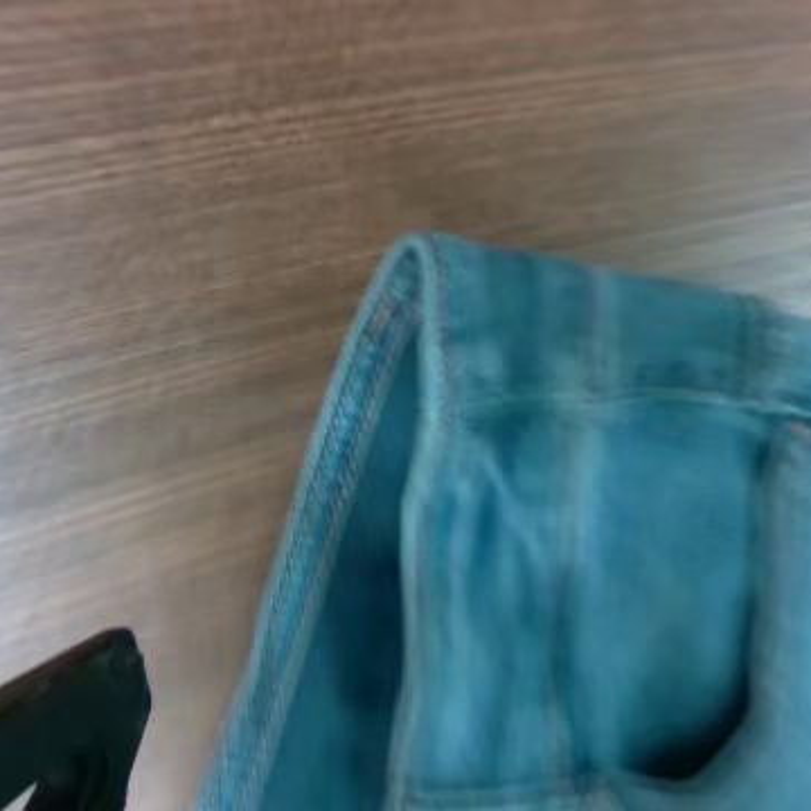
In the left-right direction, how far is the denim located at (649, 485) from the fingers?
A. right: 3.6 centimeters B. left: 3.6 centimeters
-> A
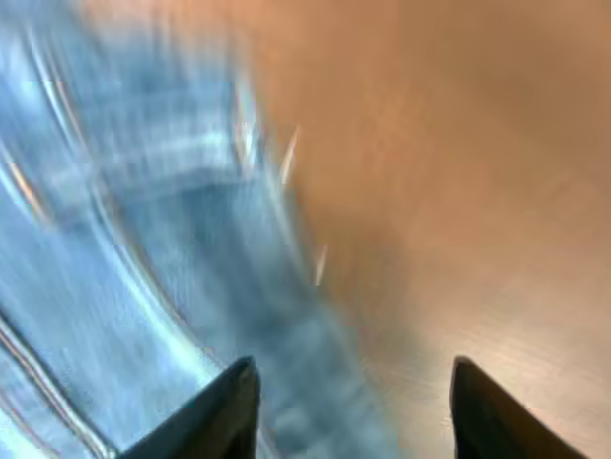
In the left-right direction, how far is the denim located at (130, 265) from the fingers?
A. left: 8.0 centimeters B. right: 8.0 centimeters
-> A
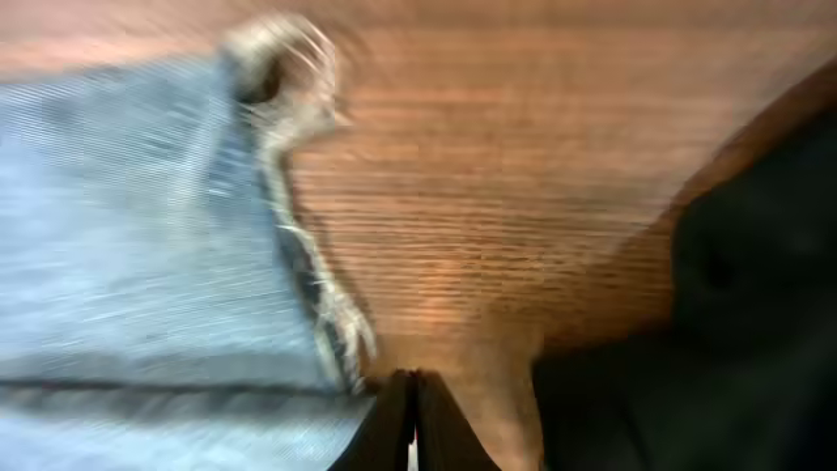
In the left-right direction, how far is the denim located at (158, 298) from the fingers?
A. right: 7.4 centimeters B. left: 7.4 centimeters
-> B
